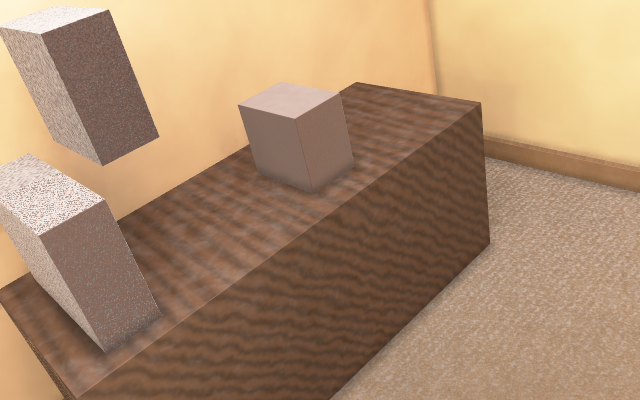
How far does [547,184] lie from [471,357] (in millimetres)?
939

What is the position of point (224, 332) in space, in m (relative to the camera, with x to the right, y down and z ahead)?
(-0.213, 0.295, 1.274)

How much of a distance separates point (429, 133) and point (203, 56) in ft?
2.352

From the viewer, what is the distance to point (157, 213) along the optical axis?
5.214 feet

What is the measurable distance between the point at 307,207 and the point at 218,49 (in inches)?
25.16

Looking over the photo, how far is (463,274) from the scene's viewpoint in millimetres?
1934

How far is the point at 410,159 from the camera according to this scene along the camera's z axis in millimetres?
1580

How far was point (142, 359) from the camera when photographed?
1142 millimetres

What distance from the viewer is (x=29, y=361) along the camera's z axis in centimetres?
161.0

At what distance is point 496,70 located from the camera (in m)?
2.311

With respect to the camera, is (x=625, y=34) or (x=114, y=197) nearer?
(x=114, y=197)

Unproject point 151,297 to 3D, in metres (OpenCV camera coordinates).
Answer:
(-0.347, 0.201, 1.178)

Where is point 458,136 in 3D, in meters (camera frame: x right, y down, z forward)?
(0.415, -0.190, 1.715)

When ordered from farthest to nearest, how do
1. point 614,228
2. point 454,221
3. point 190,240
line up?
point 614,228, point 454,221, point 190,240

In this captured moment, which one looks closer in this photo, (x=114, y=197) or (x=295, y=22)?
(x=114, y=197)

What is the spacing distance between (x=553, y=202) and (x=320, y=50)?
1043mm

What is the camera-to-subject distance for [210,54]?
1.748 meters

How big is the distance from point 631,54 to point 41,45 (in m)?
1.779

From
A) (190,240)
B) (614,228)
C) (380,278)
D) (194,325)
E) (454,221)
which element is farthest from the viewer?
(614,228)

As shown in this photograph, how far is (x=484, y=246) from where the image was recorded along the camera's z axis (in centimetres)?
201.2

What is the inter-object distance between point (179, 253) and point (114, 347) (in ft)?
1.007

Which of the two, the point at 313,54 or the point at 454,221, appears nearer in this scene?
the point at 454,221

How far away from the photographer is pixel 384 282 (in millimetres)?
1650
